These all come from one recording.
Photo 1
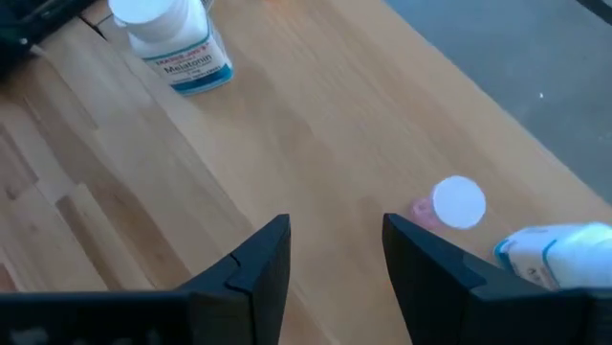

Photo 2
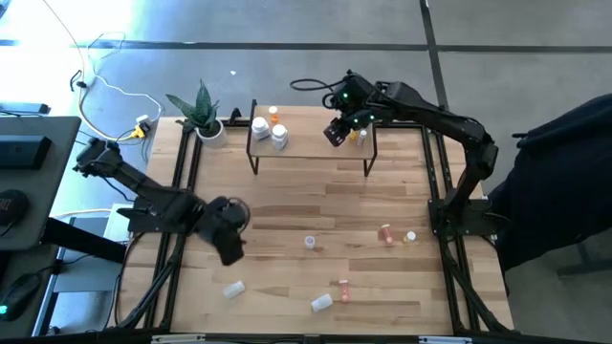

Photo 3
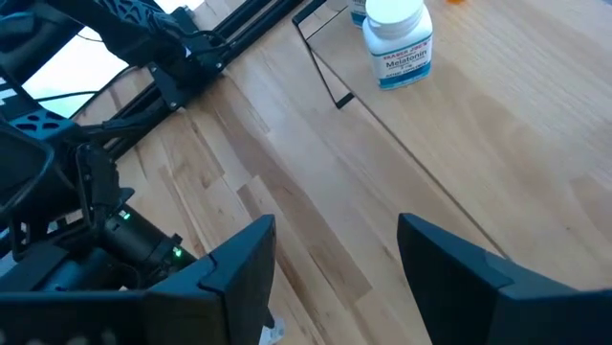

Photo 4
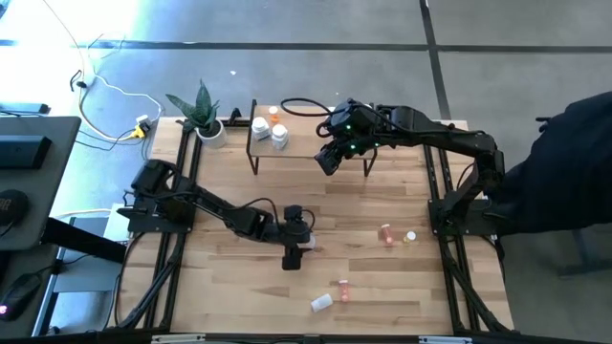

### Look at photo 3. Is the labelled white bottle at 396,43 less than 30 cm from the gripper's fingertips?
yep

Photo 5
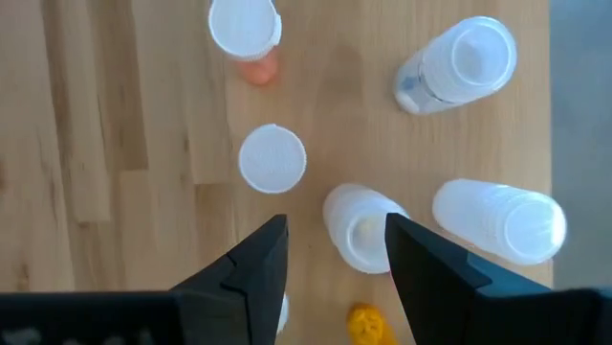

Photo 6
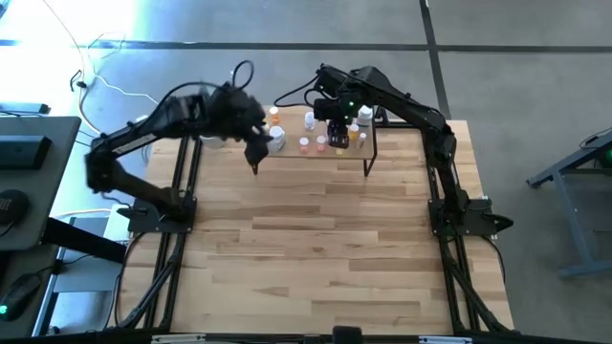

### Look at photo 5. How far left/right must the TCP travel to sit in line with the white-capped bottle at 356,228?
right: 0.9 cm

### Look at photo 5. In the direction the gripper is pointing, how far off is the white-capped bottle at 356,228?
2.1 cm

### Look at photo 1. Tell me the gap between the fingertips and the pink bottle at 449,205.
7.5 cm

